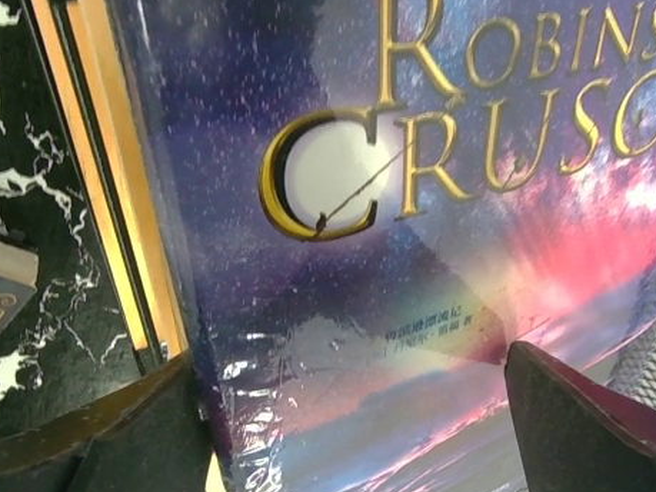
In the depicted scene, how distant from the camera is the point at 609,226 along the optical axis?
0.457 feet

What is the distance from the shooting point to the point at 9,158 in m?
0.28

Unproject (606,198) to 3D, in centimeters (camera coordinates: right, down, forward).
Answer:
(6.9, -1.2, 13.3)

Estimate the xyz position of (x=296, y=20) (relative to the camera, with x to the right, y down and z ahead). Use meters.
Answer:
(-0.004, -0.033, 0.084)

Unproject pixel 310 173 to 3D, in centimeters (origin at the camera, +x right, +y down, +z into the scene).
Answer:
(-0.3, -1.2, 9.6)

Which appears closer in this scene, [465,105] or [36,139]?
[465,105]

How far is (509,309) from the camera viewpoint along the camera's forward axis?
13.6 centimetres

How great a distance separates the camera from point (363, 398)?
127 mm

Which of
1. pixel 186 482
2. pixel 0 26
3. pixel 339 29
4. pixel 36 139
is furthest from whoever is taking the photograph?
pixel 36 139

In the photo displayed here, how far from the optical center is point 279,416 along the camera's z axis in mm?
118

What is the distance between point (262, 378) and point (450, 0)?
3.02 inches

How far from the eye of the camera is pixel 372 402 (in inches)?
5.08

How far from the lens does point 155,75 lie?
0.08 meters

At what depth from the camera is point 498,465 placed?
169mm

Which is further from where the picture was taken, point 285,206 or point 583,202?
point 583,202

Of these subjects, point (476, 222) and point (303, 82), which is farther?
point (476, 222)

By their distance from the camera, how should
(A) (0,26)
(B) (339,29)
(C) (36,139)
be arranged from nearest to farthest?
(B) (339,29)
(A) (0,26)
(C) (36,139)

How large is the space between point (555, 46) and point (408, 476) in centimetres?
11.3

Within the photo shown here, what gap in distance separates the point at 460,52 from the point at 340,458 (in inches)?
3.70

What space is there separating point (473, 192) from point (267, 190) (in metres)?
0.04

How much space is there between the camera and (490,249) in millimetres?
123

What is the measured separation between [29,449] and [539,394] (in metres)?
0.09

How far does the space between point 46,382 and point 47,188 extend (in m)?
0.13
